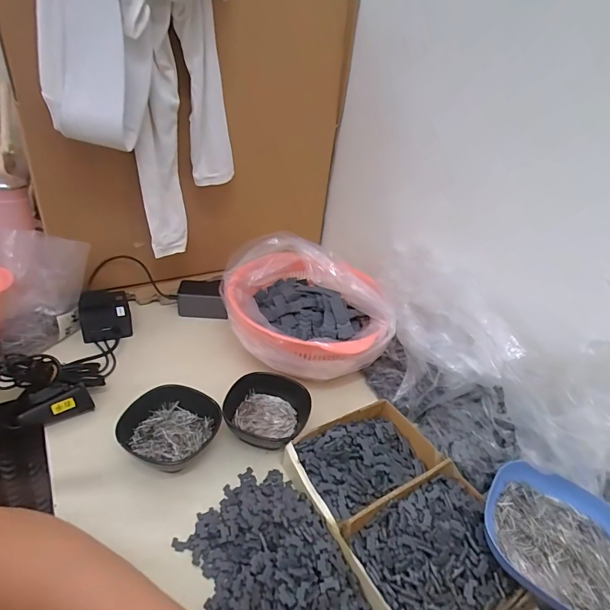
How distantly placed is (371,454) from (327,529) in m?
0.115

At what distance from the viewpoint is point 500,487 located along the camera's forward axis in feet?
1.389

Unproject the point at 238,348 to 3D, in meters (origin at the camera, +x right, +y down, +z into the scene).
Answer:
(-0.102, 0.066, 0.595)

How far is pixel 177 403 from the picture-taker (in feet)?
1.657

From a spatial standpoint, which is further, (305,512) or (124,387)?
(124,387)

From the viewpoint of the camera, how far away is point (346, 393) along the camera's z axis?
60.4 cm

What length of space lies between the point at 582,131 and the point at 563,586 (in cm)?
68.5

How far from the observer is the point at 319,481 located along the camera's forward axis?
44.0 centimetres

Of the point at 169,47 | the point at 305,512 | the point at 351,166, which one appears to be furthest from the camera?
the point at 351,166

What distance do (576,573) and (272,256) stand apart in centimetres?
55.8

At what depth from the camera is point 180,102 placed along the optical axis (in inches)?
22.36

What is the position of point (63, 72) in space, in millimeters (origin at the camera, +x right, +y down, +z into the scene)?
(-382, -368, 614)

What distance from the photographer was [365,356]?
0.541m

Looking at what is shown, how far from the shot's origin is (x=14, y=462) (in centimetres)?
71.6

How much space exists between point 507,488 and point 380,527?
15.5 cm

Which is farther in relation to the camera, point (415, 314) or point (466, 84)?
point (466, 84)

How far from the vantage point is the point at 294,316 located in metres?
0.599

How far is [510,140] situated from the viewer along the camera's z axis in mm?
716

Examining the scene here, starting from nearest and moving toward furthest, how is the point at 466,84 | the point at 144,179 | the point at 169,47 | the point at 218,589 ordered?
the point at 218,589
the point at 169,47
the point at 144,179
the point at 466,84

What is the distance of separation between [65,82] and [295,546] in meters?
0.755

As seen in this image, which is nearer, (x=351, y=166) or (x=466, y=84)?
(x=466, y=84)

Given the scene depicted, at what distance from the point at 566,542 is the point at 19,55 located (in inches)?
32.35

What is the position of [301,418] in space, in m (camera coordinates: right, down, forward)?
(-0.004, 0.151, 0.514)
